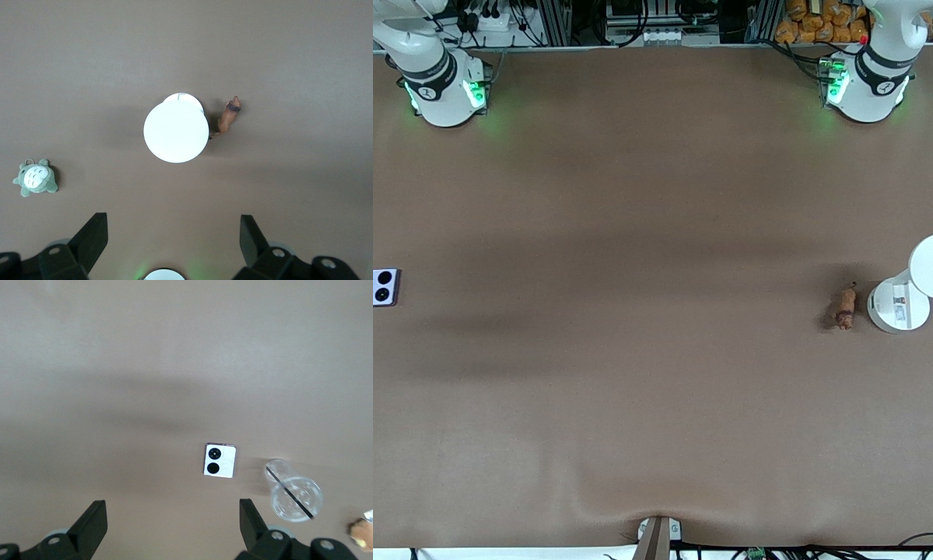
<question>What planar nudge makes the fingers point straight at the lion at pixel (228, 118)?
A: 10.8 cm right, then 8.6 cm down B: 10.8 cm left, then 8.6 cm down C: 10.8 cm right, then 8.6 cm up D: 10.8 cm left, then 8.6 cm up</question>
<answer>C</answer>
<question>Give the along-axis distance from the fingertip plane to the lion at pixel (228, 118).
A: 40.6 cm B: 142.8 cm C: 76.2 cm D: 267.8 cm</question>
<answer>A</answer>
